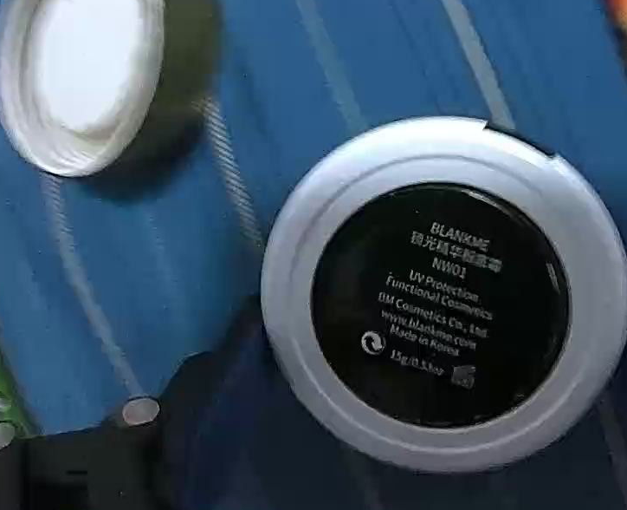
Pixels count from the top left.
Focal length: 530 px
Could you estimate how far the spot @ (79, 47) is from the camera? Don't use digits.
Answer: eleven centimetres
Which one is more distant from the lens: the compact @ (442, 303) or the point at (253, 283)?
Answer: the point at (253, 283)
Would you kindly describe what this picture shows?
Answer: A round silver cosmetic case with a black BLANKME label lies on a blue striped cloth, with a round white-and-olive object at the upper left and dark gripper parts at the lower left.
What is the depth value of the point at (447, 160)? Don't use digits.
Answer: eight centimetres
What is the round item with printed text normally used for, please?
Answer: Applying makeup to the face
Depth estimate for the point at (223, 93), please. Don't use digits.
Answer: twelve centimetres
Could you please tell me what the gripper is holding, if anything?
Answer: Nothing that can be seen
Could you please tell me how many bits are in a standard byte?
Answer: Eight bits
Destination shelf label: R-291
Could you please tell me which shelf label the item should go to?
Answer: The item should go to the shelf labelled R-291.
